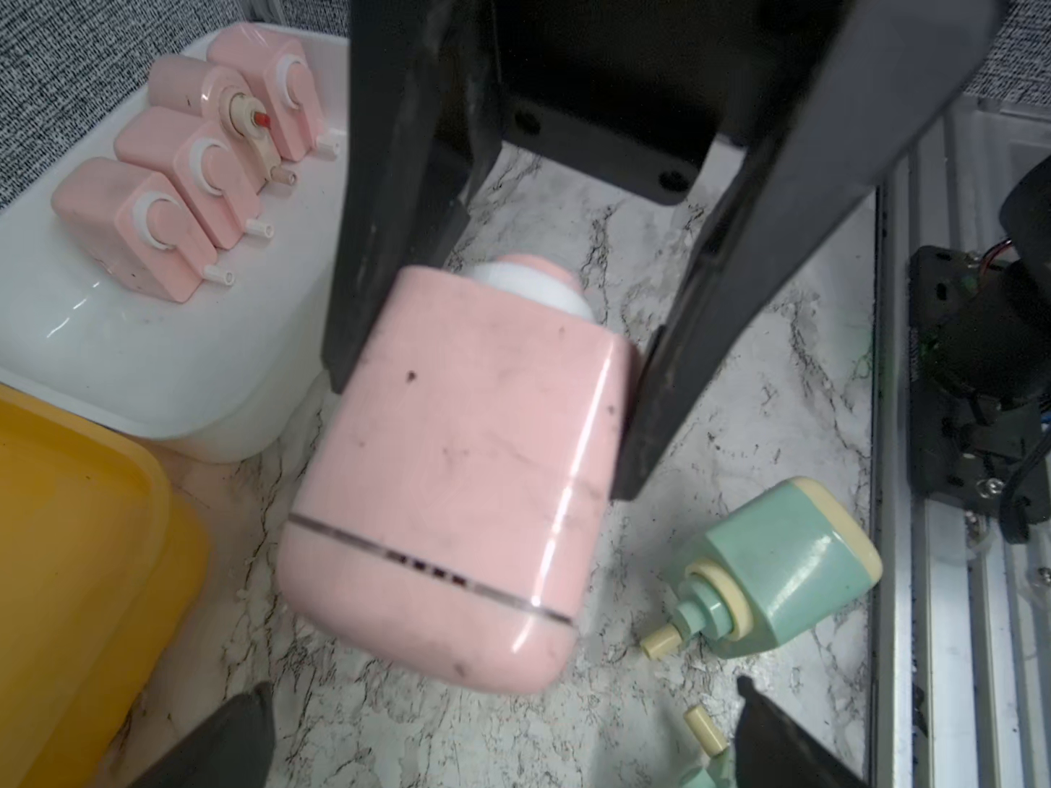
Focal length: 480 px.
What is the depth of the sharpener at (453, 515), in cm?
8.5
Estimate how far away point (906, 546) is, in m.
0.282
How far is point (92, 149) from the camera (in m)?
0.370
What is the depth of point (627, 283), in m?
0.365
